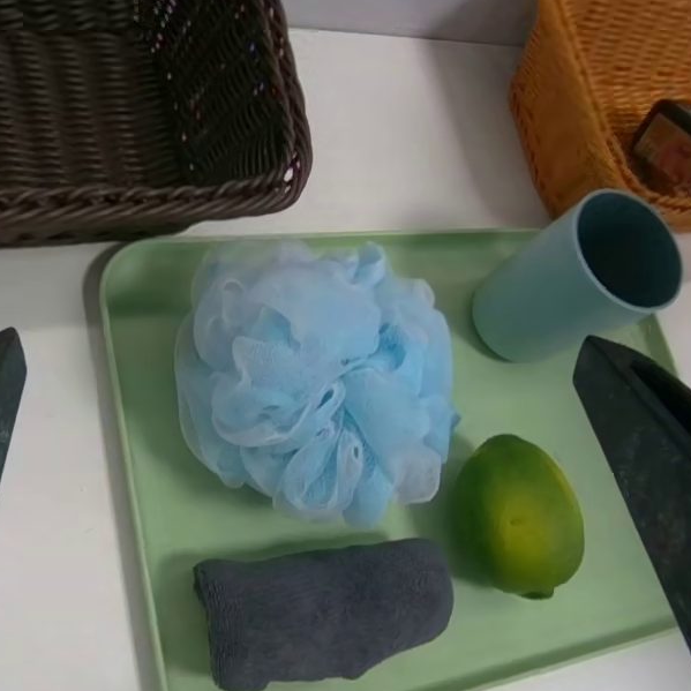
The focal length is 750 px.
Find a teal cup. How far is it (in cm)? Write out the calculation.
Pixel: (570, 292)
Opposite edges: (536, 234), (610, 329)
Size in the image = √((610 - 536)² + (329 - 234)²) = 120 px
True size ≈ 6.4 cm
Depth = focal length · true size / size in the image = 750 · 6.4 / 120 = 40.0 cm
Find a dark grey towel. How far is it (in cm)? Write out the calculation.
Pixel: (314, 611)
Opposite edges: (319, 550), (332, 676)
Size in the image = √((332 - 319)² + (676 - 550)²) = 127 px
True size ≈ 5.6 cm
Depth = focal length · true size / size in the image = 750 · 5.6 / 127 = 33.1 cm
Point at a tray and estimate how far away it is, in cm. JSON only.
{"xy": [513, 635], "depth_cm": 41.2}
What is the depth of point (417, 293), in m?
0.345
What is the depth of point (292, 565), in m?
0.348
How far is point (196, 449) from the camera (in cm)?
35.5
